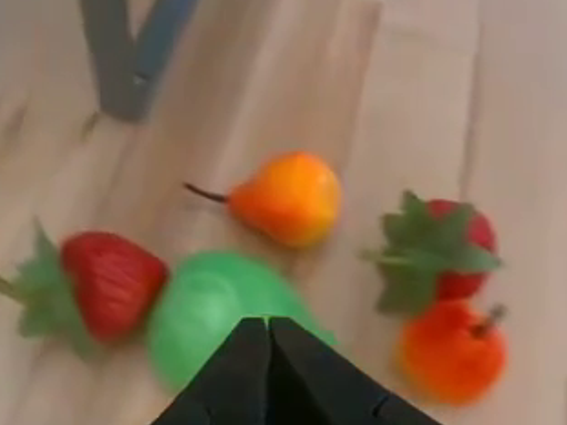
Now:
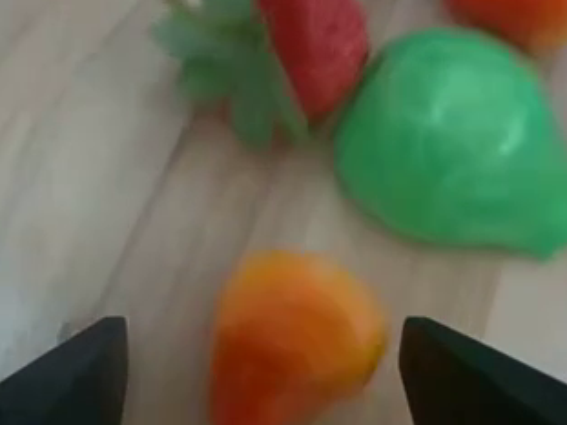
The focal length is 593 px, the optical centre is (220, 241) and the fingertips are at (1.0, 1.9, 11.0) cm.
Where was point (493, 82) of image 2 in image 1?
[248, 284]
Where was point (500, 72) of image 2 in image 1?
[255, 275]
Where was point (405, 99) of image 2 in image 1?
[178, 315]
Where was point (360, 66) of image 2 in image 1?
[158, 286]
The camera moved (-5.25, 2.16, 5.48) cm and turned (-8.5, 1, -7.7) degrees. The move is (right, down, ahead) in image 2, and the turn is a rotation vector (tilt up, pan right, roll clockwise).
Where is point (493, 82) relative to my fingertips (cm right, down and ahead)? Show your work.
In image 1: (248, 284)
Lens distortion: small
With the camera's turn undone = (248, 284) rotated by (8.5, -1, 7.7) degrees = (238, 199)
Shift in x = 238 - 493 = -255 px
Pixels from centre = 238 - 220 = 18 px
Depth = (focal length · move right - pixels from centre · move ahead) / shift = (593 · (-5.25) - 18 · 5.48) / (-255) = (-3113.25 - 98.64) / (-255) = -3211.89 / (-255) = 12.6 cm
Right of the camera = (x - centre x) · depth / focal length = (493 - 220) · 12.6 / 593 = 5.8 cm
Down from the camera = (y - centre y) · depth / focal length = (82 - 241) · 12.6 / 593 = -3.4 cm
Offset = (right, down, depth) - fingertips = (5.8, -3.4, 12.6) - (1.0, 1.9, 11.0) = (4.8, -5.3, 1.6) cm
Would the fingertips close on that exact spot? no
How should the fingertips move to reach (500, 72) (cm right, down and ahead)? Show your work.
In image 1: (255, 275)
Lens distortion: small
With the camera's turn undone = (255, 275) rotated by (8.5, -1, 7.7) degrees = (246, 191)
Shift in x = 246 - 500 = -254 px
Pixels from centre = 246 - 220 = 26 px
Depth = (focal length · move right - pixels from centre · move ahead) / shift = (593 · (-5.25) - 26 · 5.48) / (-254) = (-3113.25 - 142.48) / (-254) = -3255.73 / (-254) = 12.8 cm
Right of the camera = (x - centre x) · depth / focal length = (500 - 220) · 12.8 / 593 = 6.0 cm
Down from the camera = (y - centre y) · depth / focal length = (72 - 241) · 12.8 / 593 = -3.6 cm
Offset = (right, down, depth) - fingertips = (6.0, -3.6, 12.8) - (1.0, 1.9, 11.0) = (5.0, -5.5, 1.8) cm
Would the fingertips close on that exact spot? no
